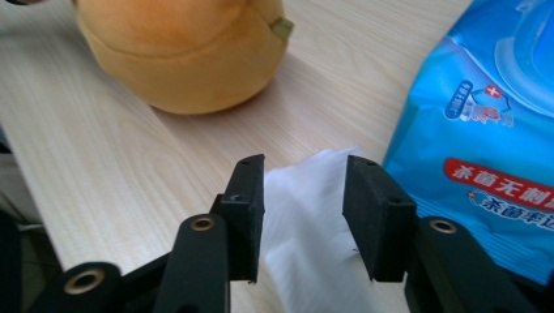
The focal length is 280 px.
Need depth of the table at [118, 162] from the camera. Use meters. 0.187 m
Which is closer to the camera if you compare the spot at pixel [131, 241] and the spot at pixel [439, 125]? The spot at pixel [439, 125]
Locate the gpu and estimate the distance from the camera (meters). No gpu in this image
what depth is the spot at pixel [299, 279] at
Use meters. 0.141 m
Where in the image can you see a white wipe? [307, 221]
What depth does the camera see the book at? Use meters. No book in this image
